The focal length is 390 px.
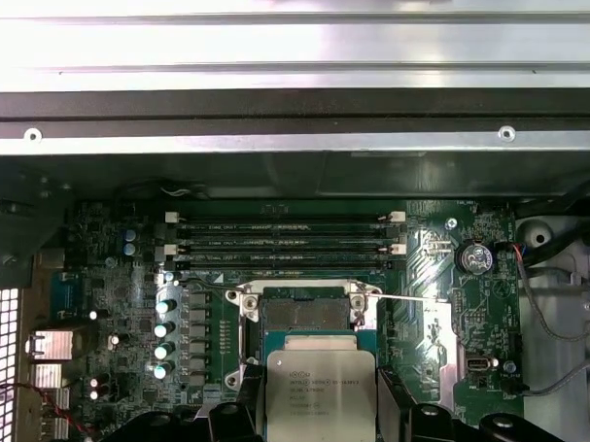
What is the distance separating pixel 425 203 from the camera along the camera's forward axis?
25.8 centimetres

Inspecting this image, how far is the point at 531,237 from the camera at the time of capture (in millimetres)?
269

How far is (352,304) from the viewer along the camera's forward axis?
0.806ft

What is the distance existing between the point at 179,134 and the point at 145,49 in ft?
0.72

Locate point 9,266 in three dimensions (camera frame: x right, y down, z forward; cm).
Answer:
(-14.8, 2.4, 19.8)

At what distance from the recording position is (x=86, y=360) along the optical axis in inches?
9.78

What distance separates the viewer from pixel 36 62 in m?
0.29

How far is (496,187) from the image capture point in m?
0.23

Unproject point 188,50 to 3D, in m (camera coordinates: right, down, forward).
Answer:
(-0.080, -0.127, 0.288)

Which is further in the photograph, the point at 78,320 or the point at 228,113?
the point at 78,320

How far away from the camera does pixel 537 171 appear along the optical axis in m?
0.19

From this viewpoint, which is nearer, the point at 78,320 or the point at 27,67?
the point at 78,320

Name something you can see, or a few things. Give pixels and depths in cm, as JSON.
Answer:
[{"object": "cpu", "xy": [320, 394], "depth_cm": 14.5}]

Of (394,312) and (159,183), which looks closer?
(159,183)

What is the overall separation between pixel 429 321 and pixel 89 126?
224 millimetres

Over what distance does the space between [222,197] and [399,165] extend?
0.13 metres

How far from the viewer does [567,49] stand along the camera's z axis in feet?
0.93

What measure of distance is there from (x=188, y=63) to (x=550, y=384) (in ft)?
1.13
